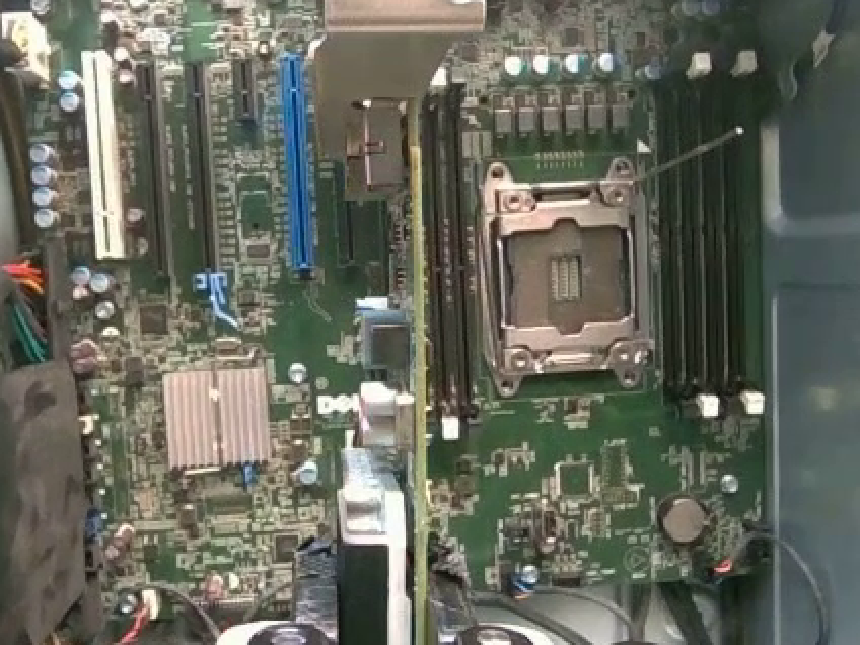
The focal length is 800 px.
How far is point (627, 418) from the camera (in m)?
0.361
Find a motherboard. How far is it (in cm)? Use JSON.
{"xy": [244, 335], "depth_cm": 35.2}
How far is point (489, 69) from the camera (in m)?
0.348
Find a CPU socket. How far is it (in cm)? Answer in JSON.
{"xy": [564, 264], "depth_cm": 35.3}
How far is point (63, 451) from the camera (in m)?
0.306
